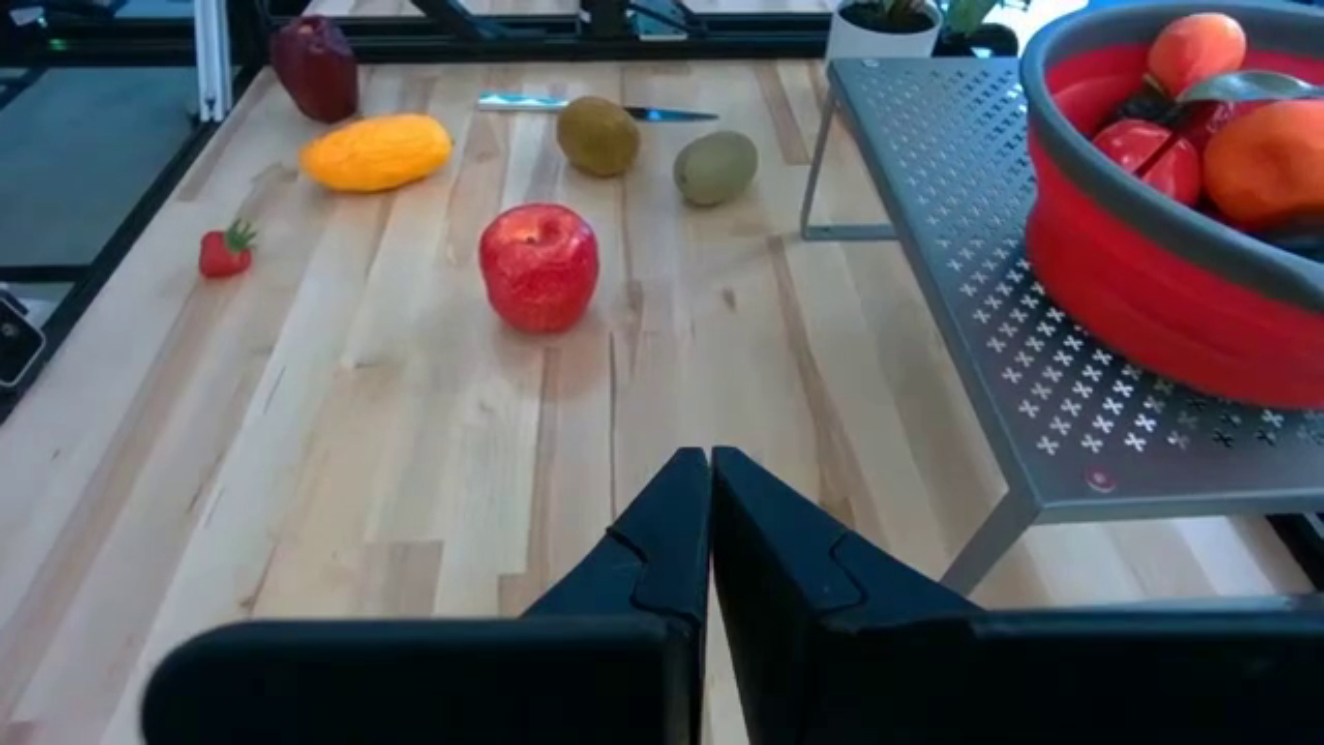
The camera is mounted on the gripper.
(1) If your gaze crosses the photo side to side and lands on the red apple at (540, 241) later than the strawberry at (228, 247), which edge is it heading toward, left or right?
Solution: right
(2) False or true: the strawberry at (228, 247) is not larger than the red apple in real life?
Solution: true
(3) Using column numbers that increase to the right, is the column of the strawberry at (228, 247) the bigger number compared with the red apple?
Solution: no
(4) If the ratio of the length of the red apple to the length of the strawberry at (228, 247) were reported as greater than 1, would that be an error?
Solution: no
